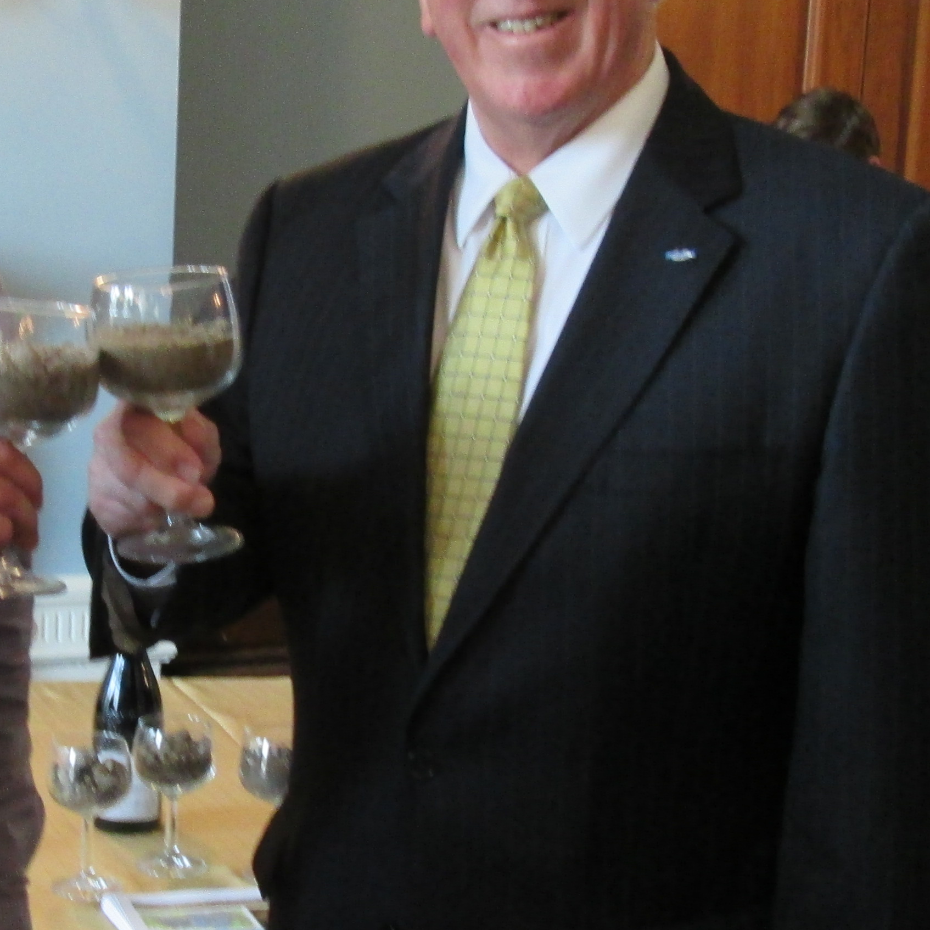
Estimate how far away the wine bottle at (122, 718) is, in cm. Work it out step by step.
Opposite edges: (131, 652), (124, 832)
Actual size ~ 22.7 cm
Apparent size = sqrt((131 - 124)**2 + (832 - 652)**2) = 180 px
Focal length ~ 1760 px
Depth = focal length * actual size / apparent size = 1760 * 22.7 / 180 = 222.0 cm
